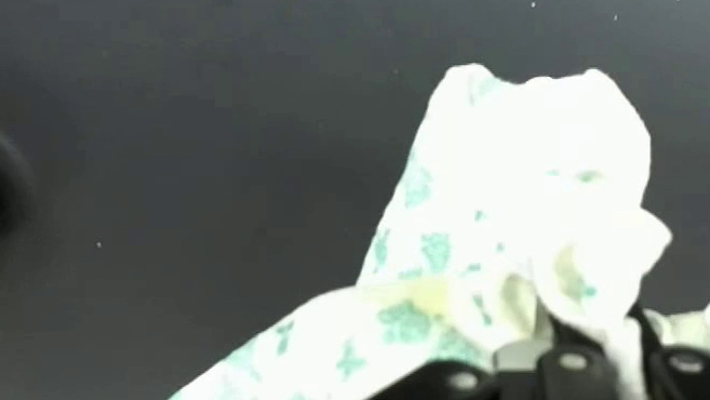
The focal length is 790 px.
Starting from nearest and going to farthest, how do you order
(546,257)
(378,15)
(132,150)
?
(546,257)
(378,15)
(132,150)

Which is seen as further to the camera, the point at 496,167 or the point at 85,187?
the point at 85,187

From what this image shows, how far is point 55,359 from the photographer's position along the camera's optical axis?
1.672 feet

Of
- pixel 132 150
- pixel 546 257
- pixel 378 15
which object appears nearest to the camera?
pixel 546 257

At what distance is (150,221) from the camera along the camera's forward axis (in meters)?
0.478

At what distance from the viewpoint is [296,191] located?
468mm

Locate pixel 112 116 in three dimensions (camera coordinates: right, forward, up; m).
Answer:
(-0.132, 0.459, 0.046)

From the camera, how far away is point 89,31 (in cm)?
44.6

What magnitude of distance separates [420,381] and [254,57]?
0.349 meters

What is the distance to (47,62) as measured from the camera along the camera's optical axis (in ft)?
1.483

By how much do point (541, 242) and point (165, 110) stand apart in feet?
1.120

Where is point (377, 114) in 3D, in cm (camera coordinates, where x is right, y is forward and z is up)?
(1.4, 45.1, 4.8)

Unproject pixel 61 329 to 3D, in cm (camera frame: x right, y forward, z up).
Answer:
(-17.7, 50.3, -7.9)

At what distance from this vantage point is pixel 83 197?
47.5cm

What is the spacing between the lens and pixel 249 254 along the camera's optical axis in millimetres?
481

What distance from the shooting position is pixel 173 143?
18.21 inches

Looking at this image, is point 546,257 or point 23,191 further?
point 23,191

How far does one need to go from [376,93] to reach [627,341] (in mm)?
325

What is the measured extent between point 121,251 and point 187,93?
0.343 ft

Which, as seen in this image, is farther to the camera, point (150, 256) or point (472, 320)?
point (150, 256)

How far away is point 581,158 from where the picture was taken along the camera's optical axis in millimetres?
156

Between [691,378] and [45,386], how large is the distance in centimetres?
47.5

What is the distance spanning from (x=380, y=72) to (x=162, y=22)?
11.8 cm
